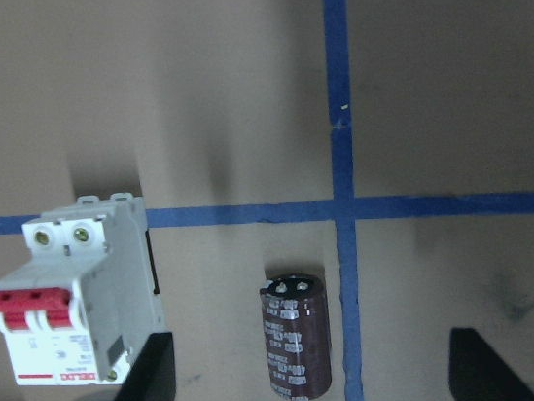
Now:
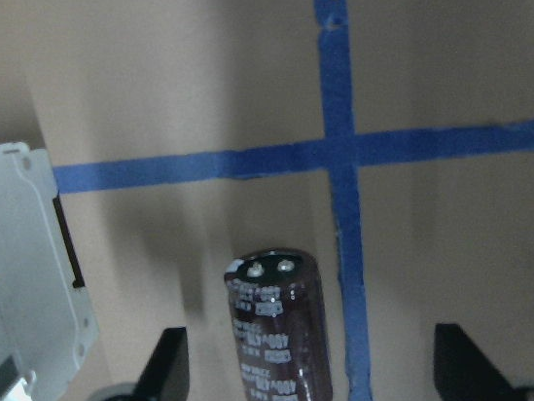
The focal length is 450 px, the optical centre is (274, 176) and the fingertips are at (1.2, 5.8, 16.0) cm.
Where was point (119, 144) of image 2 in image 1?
[191, 196]
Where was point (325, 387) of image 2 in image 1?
[326, 377]
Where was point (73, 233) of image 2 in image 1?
[155, 255]
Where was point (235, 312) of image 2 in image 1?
[266, 316]
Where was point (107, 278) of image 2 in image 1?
[175, 288]
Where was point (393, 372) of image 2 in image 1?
[378, 370]
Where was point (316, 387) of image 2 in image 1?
[319, 376]
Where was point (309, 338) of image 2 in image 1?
[316, 338]
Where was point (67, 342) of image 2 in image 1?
[148, 331]
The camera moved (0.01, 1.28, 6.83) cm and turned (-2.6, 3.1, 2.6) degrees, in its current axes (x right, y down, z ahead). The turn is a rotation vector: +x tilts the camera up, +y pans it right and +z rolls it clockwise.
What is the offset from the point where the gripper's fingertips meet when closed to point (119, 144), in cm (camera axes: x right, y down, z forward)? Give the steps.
In image 1: (191, 196)
Lens distortion: small
Without the rotation = (191, 196) rotated by (2.6, -3.1, -2.6) degrees = (166, 180)
Disparity in x = 166 - 119 = 47 px
Pixels from centre = 166 - 274 = -108 px
Depth = (focal length × move right - pixels from centre × move ahead) / disparity = (450 × 0.01 - (-108) × 6.83) / 47 = (4.5 - (-737.64)) / 47 = 742.14 / 47 = 15.8 cm
Right of the camera = (x - centre x) × depth / focal length = (119 - 274) × 15.8 / 450 = -5.4 cm
Down from the camera = (y - centre y) × depth / focal length = (144 - 176) × 15.8 / 450 = -1.1 cm
From the fingertips = (right, down, depth) - fingertips = (-5.4, -1.1, 15.8) - (1.2, 5.8, 16.0) = (-6.6, -6.9, -0.2) cm
Is that point where the fingertips would close? no
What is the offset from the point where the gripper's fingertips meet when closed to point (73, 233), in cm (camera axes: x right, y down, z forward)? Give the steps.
In image 1: (155, 255)
Lens distortion: small
Without the rotation = (155, 255) rotated by (2.6, -3.1, -2.6) degrees = (133, 241)
Disparity in x = 133 - 73 = 60 px
Pixels from centre = 133 - 274 = -141 px
Depth = (focal length × move right - pixels from centre × move ahead) / disparity = (450 × 0.01 - (-141) × 6.83) / 60 = (4.5 - (-963.03)) / 60 = 967.53 / 60 = 16.1 cm
Right of the camera = (x - centre x) × depth / focal length = (73 - 274) × 16.1 / 450 = -7.2 cm
Down from the camera = (y - centre y) × depth / focal length = (233 - 176) × 16.1 / 450 = 2.0 cm
From the fingertips = (right, down, depth) - fingertips = (-7.2, 2.0, 16.1) - (1.2, 5.8, 16.0) = (-8.4, -3.8, 0.1) cm
Is that point where the fingertips would close? no
